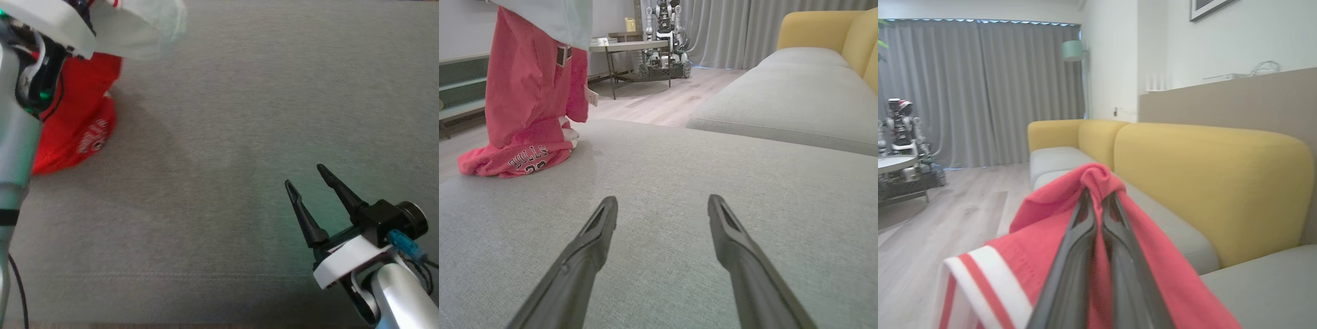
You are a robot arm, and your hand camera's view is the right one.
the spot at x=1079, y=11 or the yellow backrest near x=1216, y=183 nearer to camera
The yellow backrest near x=1216, y=183 is closest.

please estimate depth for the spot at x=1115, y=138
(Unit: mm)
Roughly 1640 millimeters from the viewpoint.

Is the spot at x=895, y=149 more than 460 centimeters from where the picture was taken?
No.

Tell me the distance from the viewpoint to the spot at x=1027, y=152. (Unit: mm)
About 3665 millimeters.

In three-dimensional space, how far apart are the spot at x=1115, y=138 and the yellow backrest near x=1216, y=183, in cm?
I get 96.6 centimeters.

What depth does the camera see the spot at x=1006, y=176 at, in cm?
I'd estimate 287.3 centimeters.

